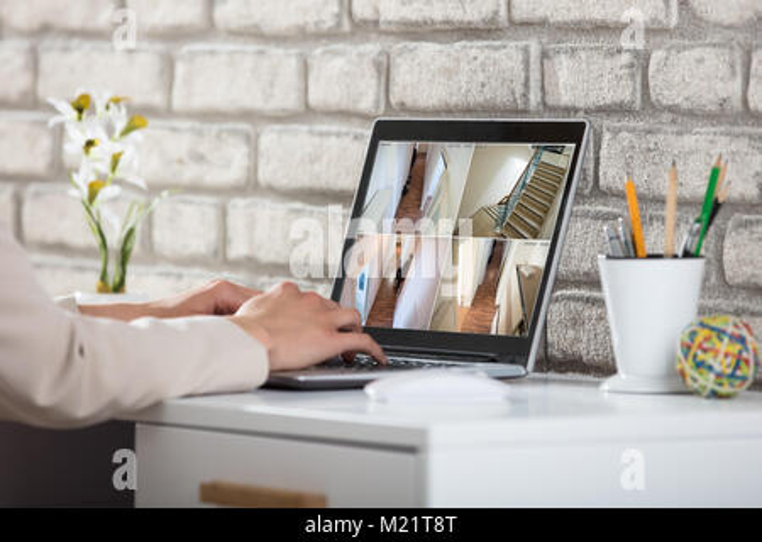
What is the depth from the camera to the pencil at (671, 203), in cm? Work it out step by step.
Opposite edges: (673, 161), (669, 257)
Actual size across the view ≈ 8.6 cm
Apparent size = √((673 − 669)² + (257 − 161)²) = 96 px
Focal length ≈ 2290 px
Depth = focal length × actual size / apparent size = 2290 × 8.6 / 96 = 205.1 cm
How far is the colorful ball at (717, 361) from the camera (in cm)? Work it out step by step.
Opposite edges: (717, 314), (717, 397)
Actual size across the view ≈ 7.2 cm
Apparent size = 397 − 314 = 83 px
Depth = focal length × actual size / apparent size = 2290 × 7.2 / 83 = 198.7 cm
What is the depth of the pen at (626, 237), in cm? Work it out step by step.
Opposite edges: (620, 216), (631, 257)
Actual size across the view ≈ 3.9 cm
Apparent size = √((631 − 620)² + (257 − 216)²) = 42 px
Depth = focal length × actual size / apparent size = 2290 × 3.9 / 42 = 212.6 cm
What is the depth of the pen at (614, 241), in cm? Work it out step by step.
Opposite edges: (617, 220), (624, 257)
Actual size across the view ≈ 3.5 cm
Apparent size = √((624 − 617)² + (257 − 220)²) = 38 px
Depth = focal length × actual size / apparent size = 2290 × 3.5 / 38 = 210.9 cm
